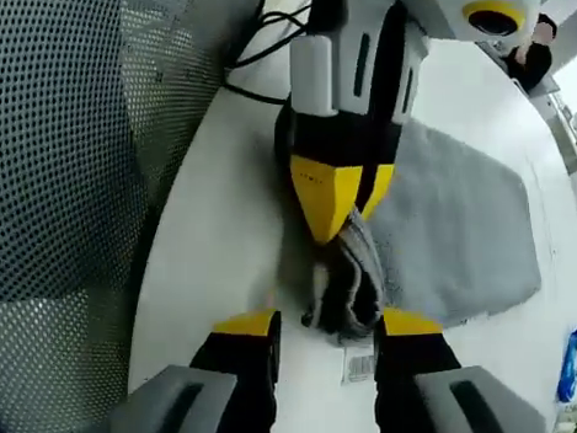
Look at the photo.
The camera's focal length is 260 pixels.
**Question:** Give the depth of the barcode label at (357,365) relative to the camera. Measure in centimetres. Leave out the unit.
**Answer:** 13.6

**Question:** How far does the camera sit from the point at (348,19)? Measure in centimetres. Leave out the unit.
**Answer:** 7.1

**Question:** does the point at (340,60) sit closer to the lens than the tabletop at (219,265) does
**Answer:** yes

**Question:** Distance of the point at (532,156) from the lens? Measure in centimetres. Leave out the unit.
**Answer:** 36.8

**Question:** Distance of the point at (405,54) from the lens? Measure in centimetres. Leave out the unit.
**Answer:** 10.2

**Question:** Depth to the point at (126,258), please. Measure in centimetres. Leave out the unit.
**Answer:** 12.2

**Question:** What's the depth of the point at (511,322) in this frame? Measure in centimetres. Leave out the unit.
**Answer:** 19.0

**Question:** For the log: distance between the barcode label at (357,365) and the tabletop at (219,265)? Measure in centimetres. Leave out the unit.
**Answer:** 10.1

